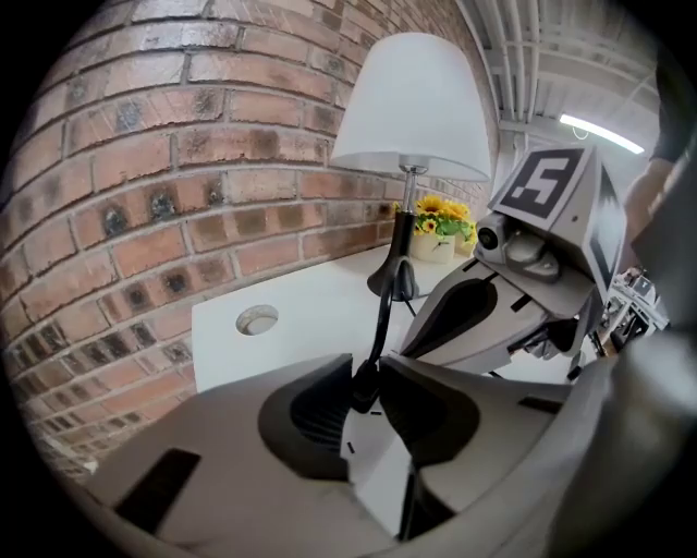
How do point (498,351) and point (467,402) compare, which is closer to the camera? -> Point (467,402).
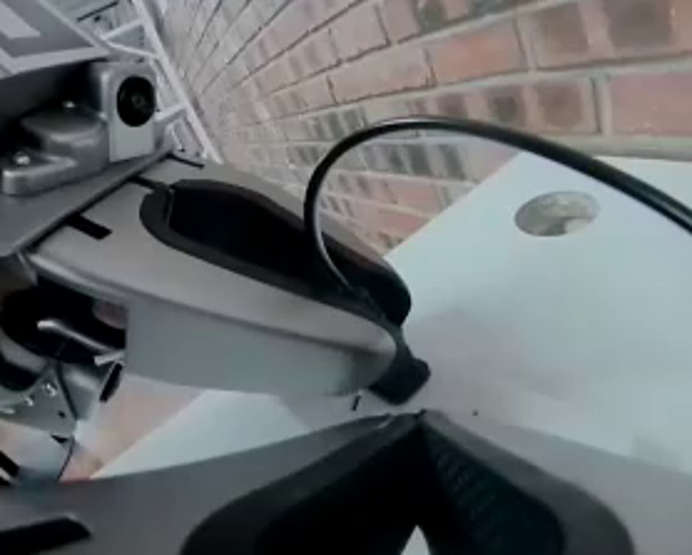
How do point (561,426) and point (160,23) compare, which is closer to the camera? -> Point (561,426).
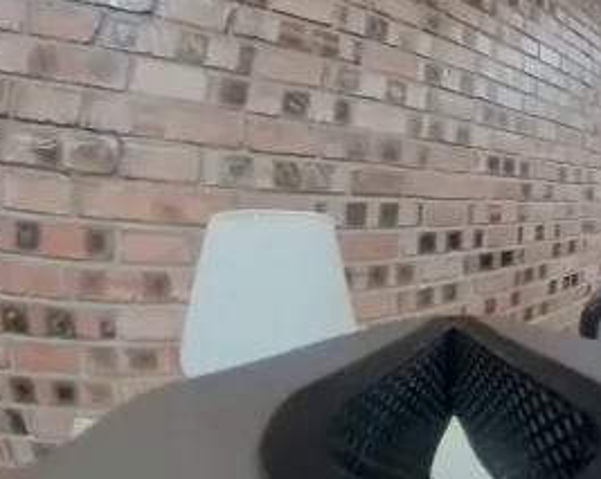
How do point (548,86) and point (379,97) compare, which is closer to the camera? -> Point (379,97).
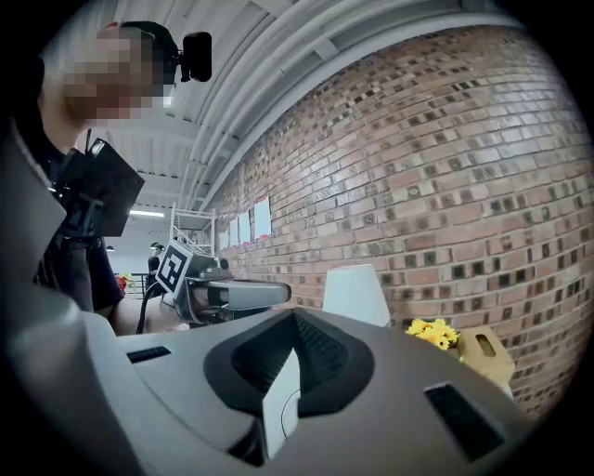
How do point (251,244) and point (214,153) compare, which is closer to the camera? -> Point (251,244).
